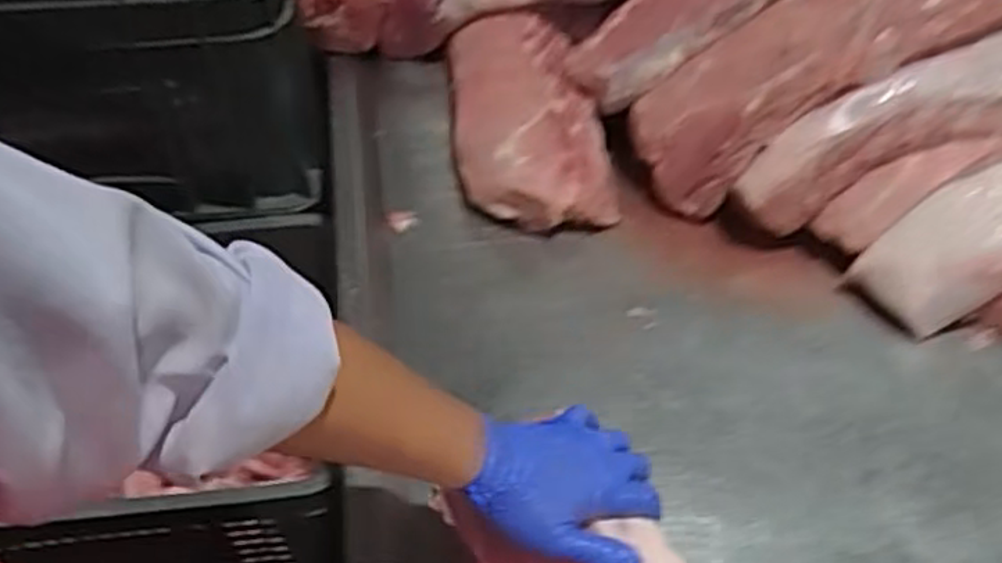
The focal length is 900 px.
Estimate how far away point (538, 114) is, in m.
0.89
